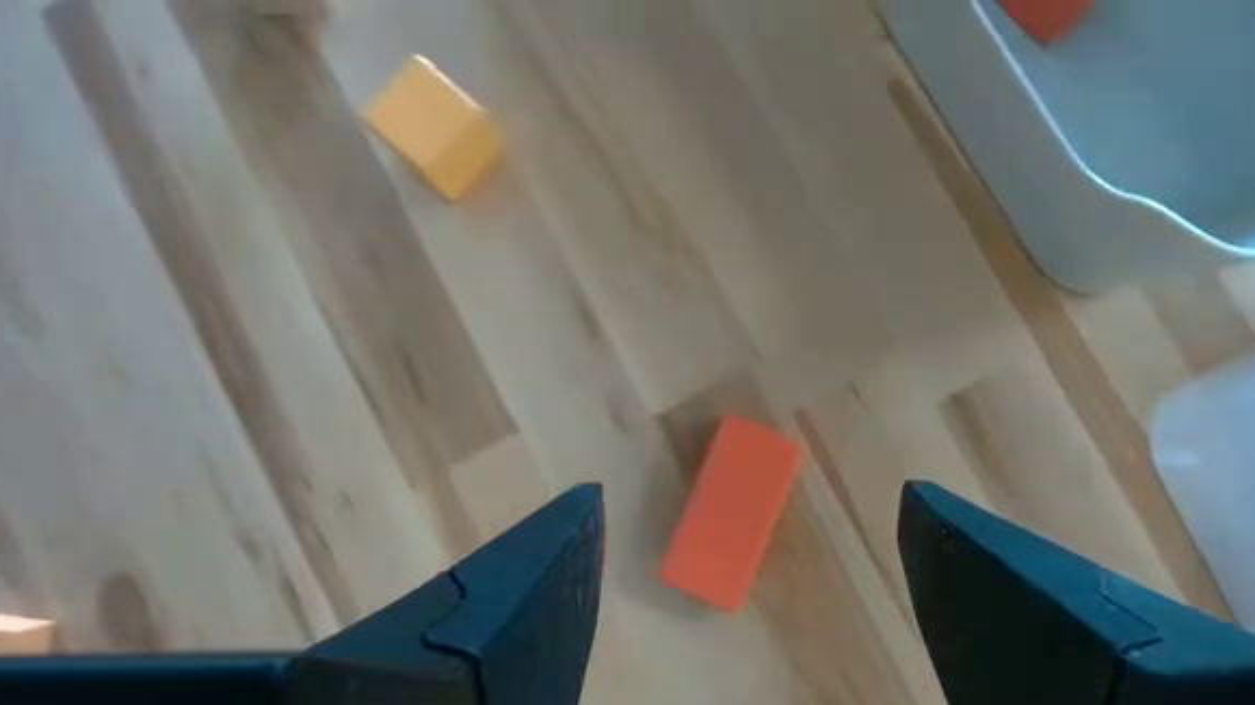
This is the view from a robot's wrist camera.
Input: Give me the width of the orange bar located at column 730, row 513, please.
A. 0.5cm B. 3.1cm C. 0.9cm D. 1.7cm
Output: B
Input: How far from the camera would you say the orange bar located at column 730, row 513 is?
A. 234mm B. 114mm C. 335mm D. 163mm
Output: A
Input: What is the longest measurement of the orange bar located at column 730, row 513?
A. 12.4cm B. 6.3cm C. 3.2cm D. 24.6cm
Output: B
